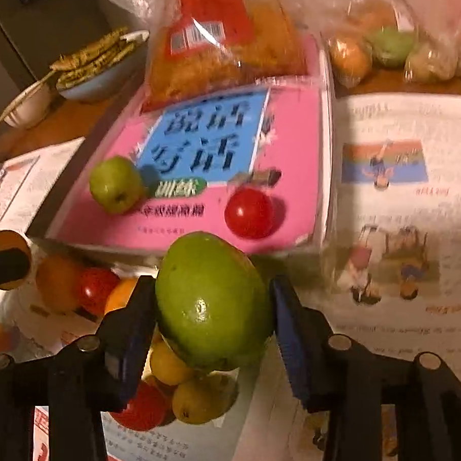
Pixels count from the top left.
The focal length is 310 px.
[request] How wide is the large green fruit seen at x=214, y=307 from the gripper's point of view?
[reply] Around 1.5 inches
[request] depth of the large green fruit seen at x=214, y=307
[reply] Around 3.8 inches
